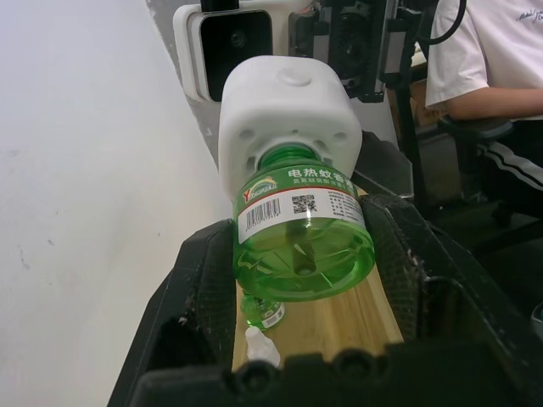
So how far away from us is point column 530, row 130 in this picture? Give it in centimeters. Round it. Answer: About 82 centimeters from the camera.
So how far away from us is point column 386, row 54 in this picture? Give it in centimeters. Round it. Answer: I'd estimate 16 centimeters.
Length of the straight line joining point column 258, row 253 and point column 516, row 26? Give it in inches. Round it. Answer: Best guess: 39 inches.
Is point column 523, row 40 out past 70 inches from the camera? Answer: no
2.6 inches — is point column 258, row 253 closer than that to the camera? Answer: no
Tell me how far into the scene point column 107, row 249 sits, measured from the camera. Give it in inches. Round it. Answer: Roughly 14 inches.
